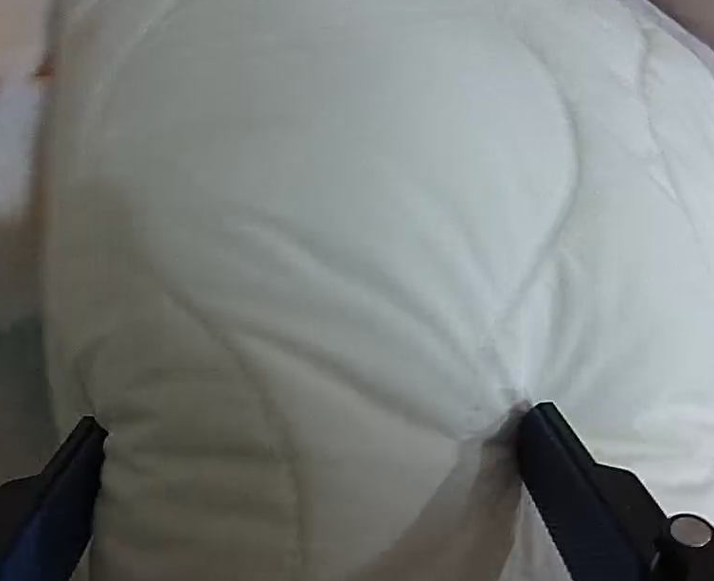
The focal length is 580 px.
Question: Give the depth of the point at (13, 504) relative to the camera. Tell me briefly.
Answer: The scene depth at the point at (13, 504) is 7.7 centimetres.

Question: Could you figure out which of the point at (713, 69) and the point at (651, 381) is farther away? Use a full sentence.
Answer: Of the point at (713, 69) and the point at (651, 381), the one sitting further away is the point at (713, 69).

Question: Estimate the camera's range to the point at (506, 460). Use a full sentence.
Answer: From where the picture was taken, the point at (506, 460) is about 10.9 centimetres away.

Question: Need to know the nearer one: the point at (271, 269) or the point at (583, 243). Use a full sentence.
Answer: In the comparison between the point at (271, 269) and the point at (583, 243), the closer to the camera is the point at (271, 269).

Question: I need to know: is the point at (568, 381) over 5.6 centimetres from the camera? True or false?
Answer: true

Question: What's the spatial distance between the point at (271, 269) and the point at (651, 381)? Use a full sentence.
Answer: In the real scene, the point at (271, 269) and the point at (651, 381) are separated by 9.3 centimetres, point to point.

